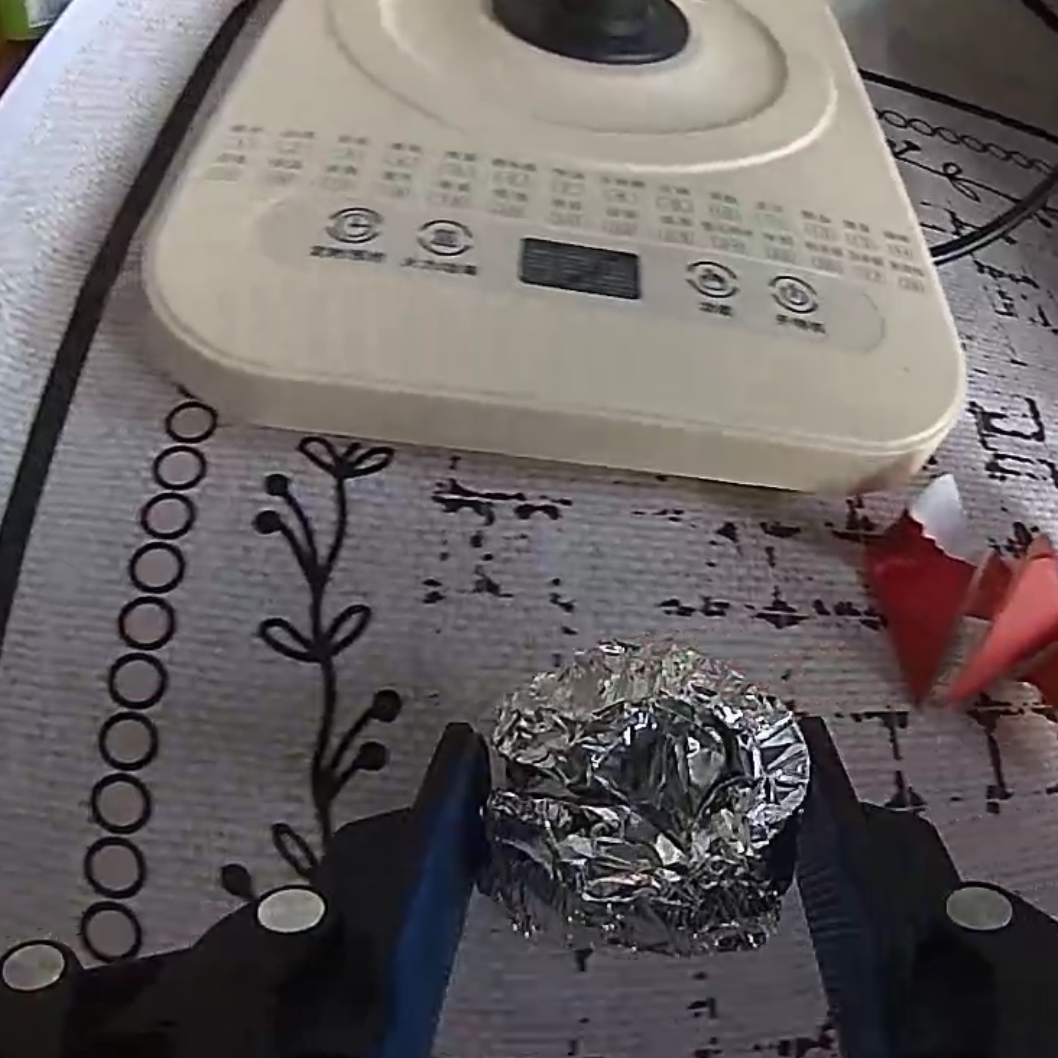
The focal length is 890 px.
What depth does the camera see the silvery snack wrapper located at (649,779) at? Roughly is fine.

4 inches

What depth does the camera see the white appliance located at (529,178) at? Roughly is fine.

7 inches

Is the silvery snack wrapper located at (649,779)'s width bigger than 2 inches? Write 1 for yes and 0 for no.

0

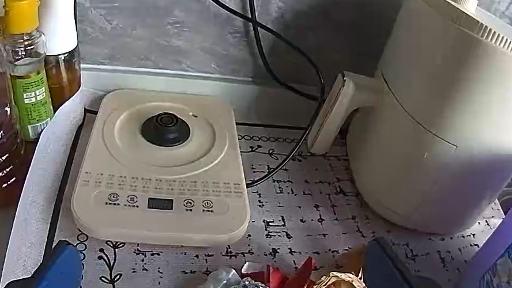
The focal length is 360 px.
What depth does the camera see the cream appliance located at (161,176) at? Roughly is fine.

14 inches

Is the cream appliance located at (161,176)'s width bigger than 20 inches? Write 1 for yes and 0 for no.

0

